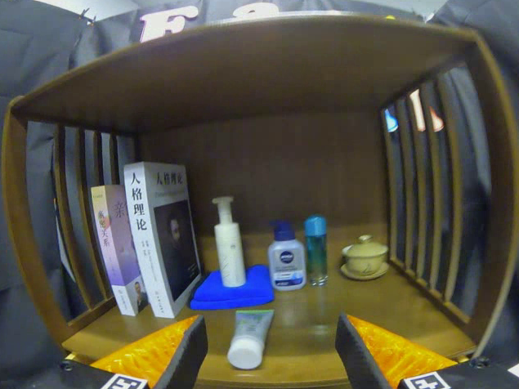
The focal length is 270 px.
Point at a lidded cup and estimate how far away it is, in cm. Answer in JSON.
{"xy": [364, 254], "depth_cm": 44.5}
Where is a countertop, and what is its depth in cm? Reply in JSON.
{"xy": [318, 336], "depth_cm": 30.4}
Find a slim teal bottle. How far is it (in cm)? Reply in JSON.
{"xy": [317, 248], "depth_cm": 45.1}
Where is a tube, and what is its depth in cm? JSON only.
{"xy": [250, 337], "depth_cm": 26.1}
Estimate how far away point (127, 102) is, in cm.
31.6
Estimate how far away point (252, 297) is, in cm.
40.6
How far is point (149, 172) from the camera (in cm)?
35.2
